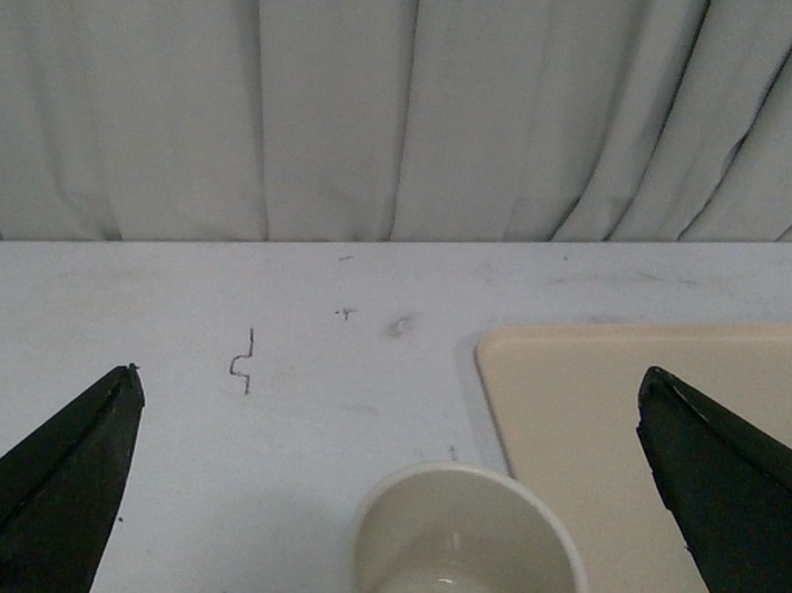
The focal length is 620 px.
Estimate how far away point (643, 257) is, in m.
0.591
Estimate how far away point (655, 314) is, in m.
0.519
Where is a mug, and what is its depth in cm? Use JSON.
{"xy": [465, 532], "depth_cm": 30.4}
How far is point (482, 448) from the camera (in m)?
0.398
